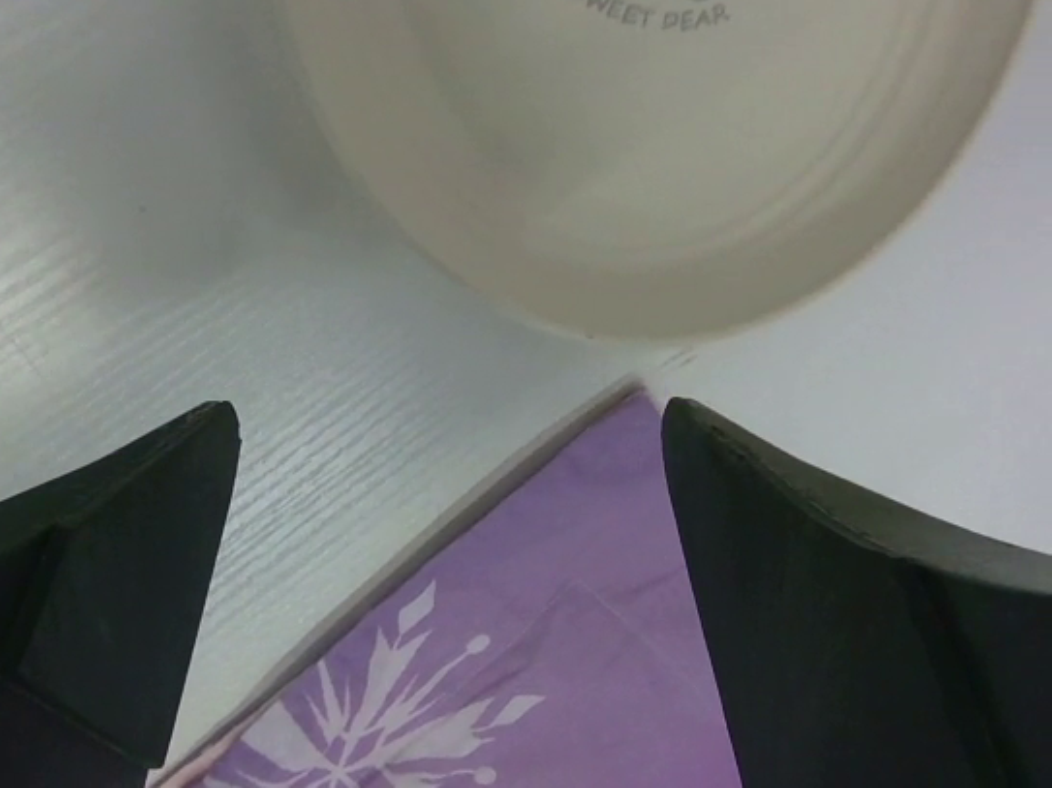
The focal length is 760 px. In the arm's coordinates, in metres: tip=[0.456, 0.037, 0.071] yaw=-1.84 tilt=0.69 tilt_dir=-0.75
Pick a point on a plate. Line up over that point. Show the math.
Plate: pixel (646, 91)
Going straight down, the gripper lands at: (377, 348)
Gap right in the image ≈ 0.074 m
Gap up in the image ≈ 0.063 m
Image right, in the arm's axes = (cos(yaw), sin(yaw)) = (cos(-1.84), sin(-1.84)) = (-0.266, -0.964)
Image up, in the arm's axes = (-sin(yaw), cos(yaw)) = (0.964, -0.266)
Move = gap right × image right + gap up × image up = 0.074 × (-0.266, -0.964) + 0.063 × (0.964, -0.266) = (0.041, -0.088) m
Target = tip + move = (0.456, 0.037) + (0.041, -0.088) = (0.497, -0.051) m
Length of the move = √(0.041² + (-0.088)²) = 0.097 m
Lined up before the move (within 0.02 m)? 0.097 ≥ 0.02, so no
